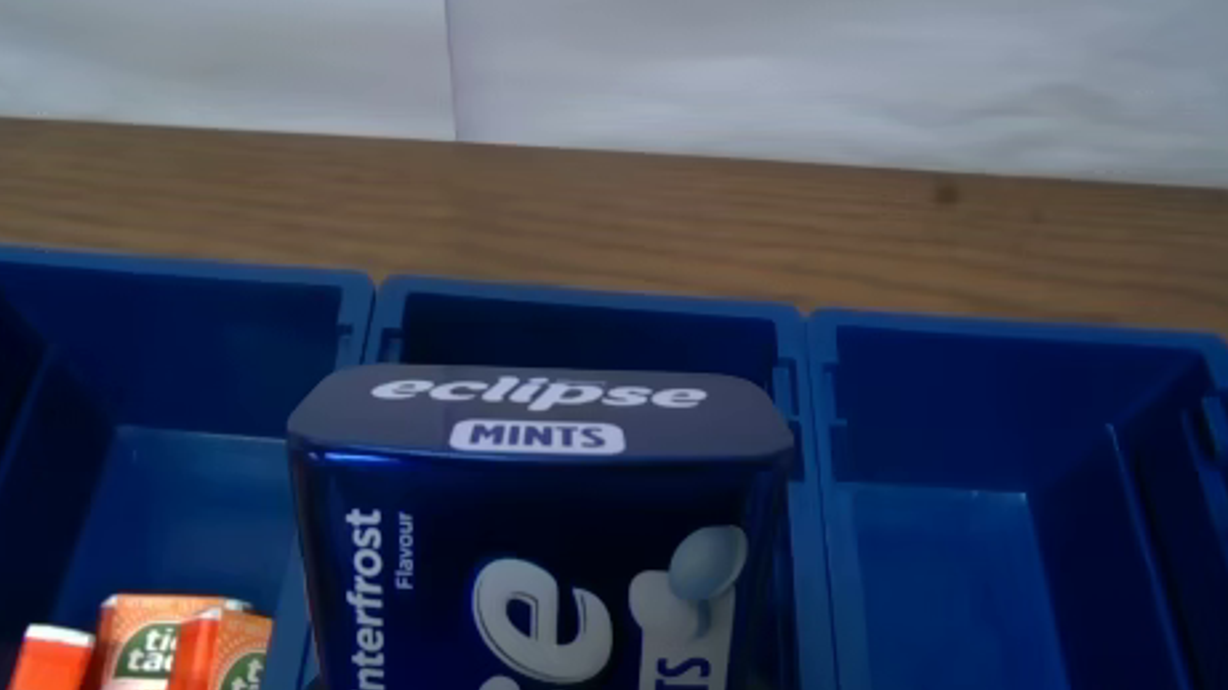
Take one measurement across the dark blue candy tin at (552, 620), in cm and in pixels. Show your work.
Physical span ~ 3.4 cm
Endpoints: (312, 620), (763, 620)
Span in the image = 763 - 312 = 451 px
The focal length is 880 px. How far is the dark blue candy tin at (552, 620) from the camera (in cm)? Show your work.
Depth = focal length * physical span / span in the image = 880 * 3.4 / 451 = 6.6 cm
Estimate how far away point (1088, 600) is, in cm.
23.3
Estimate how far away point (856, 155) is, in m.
0.328
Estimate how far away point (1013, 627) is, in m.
0.246
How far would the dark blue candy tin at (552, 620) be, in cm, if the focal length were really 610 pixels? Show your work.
Depth = focal length * physical span / span in the image = 610 * 3.4 / 451 = 4.6 cm
